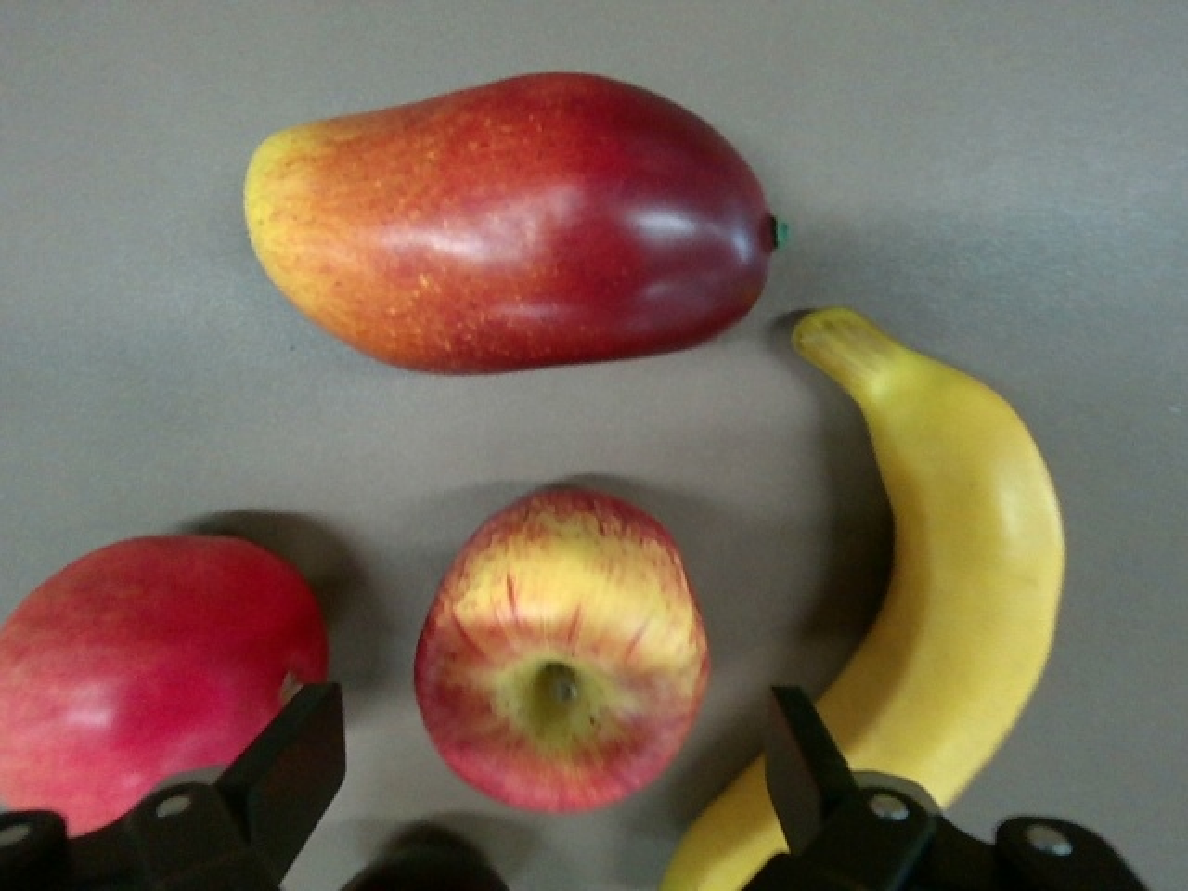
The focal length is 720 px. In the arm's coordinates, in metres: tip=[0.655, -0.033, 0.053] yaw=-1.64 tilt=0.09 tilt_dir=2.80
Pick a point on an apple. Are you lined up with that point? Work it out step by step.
Apple: at (563, 667)
Where the gripper would land: (554, 725)
Offset right in the image: about 0.002 m
Offset up in the image: about 0.013 m
Image right, in the arm's axes = (cos(yaw), sin(yaw)) = (cos(-1.64), sin(-1.64)) = (-0.069, -0.998)
Image up, in the arm's axes = (-sin(yaw), cos(yaw)) = (0.998, -0.069)
Move = offset right * image right + offset up * image up = 0.002 * (-0.069, -0.998) + 0.013 * (0.998, -0.069) = (0.013, -0.003) m
Target = tip + move = (0.655, -0.033) + (0.013, -0.003) = (0.668, -0.036) m
Distance to move = sqrt(0.013^2 + (-0.003)^2) = 0.013 m
Lined up (within 0.02 m)? 0.013 < 0.02, so yes
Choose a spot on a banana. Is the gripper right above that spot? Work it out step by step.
Banana: at (934, 687)
Where the gripper would land: (554, 725)
Offset right in the image: about 0.096 m
Offset up in the image: about -0.003 m
Image right, in the arm's axes = (cos(yaw), sin(yaw)) = (cos(-1.64), sin(-1.64)) = (-0.069, -0.998)
Image up, in the arm's axes = (-sin(yaw), cos(yaw)) = (0.998, -0.069)
Move = offset right * image right + offset up * image up = 0.096 * (-0.069, -0.998) + (-0.003) * (0.998, -0.069) = (-0.010, -0.096) m
Target = tip + move = (0.655, -0.033) + (-0.010, -0.096) = (0.645, -0.129) m
Distance to move = sqrt((-0.010)^2 + (-0.096)^2) = 0.097 m
Lined up (within 0.02 m)? 0.097 >= 0.02, so no
